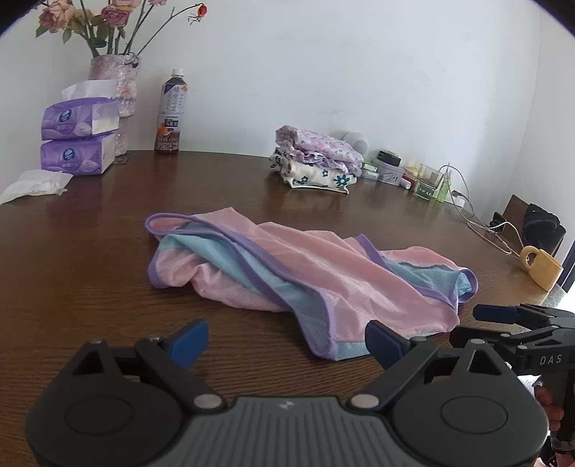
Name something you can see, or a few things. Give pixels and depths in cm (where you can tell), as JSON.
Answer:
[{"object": "yellow mug", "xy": [541, 268]}, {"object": "brown wooden table", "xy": [90, 251], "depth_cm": 21.9}]

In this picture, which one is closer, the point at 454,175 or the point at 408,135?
the point at 408,135

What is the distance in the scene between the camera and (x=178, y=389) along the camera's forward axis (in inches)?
2.47

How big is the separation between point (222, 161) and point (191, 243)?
1.389 ft

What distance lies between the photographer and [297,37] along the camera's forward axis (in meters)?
0.539

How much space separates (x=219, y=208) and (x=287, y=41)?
0.553 meters

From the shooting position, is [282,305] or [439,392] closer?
[439,392]

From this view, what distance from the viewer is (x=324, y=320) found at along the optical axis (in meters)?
0.196

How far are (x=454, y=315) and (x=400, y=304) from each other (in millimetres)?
73

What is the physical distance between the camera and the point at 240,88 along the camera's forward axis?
590 millimetres

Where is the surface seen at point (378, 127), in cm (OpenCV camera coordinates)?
(30.9, -44.6, 78.2)

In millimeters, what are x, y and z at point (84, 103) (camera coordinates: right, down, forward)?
(-337, -260, 289)

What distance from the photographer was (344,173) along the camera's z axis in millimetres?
532

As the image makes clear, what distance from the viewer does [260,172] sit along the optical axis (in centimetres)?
55.2

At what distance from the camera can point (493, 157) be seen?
1040mm

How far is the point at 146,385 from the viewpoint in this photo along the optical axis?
60mm

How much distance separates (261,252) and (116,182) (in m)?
0.320

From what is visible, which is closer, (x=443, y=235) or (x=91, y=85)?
(x=91, y=85)
